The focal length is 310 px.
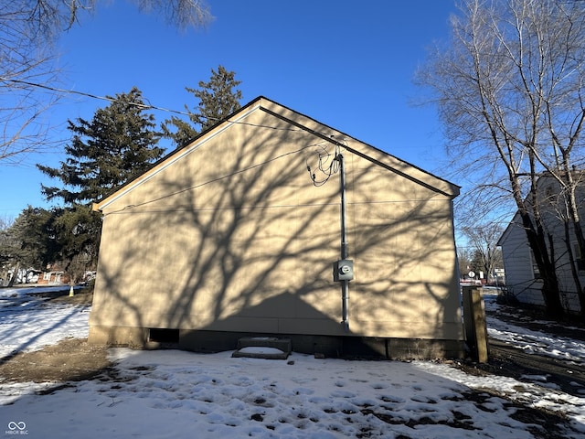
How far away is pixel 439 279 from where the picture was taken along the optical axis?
7.14 m

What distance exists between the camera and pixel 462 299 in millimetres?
7961

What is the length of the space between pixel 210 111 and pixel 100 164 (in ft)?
30.5

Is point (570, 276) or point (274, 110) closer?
point (274, 110)

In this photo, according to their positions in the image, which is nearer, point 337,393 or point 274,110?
point 337,393

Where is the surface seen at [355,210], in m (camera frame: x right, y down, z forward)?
(1.55, -0.21, 7.79)

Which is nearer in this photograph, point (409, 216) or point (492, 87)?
point (409, 216)

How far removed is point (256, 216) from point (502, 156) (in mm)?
11263

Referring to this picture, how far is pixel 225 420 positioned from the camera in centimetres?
395

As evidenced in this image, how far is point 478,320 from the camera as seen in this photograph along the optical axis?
6723 millimetres

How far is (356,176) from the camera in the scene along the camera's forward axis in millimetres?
7930

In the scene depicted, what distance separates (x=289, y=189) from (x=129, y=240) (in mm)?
4773

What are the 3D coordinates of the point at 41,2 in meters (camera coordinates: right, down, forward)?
(-3.63, -3.14, 4.55)

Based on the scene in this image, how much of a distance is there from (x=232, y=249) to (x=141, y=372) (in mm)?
3404

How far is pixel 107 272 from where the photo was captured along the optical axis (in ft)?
29.0

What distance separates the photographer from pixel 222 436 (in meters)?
3.48

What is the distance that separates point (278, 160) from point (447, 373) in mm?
6118

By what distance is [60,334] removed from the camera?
9.56 m

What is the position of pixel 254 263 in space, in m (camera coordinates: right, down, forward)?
(-0.97, 1.14, 8.07)

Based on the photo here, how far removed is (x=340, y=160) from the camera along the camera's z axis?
313 inches

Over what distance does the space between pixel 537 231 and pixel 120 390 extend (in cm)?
1613

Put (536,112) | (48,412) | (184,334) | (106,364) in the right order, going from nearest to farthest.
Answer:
(48,412)
(106,364)
(184,334)
(536,112)

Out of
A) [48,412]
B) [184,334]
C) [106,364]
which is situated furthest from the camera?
[184,334]
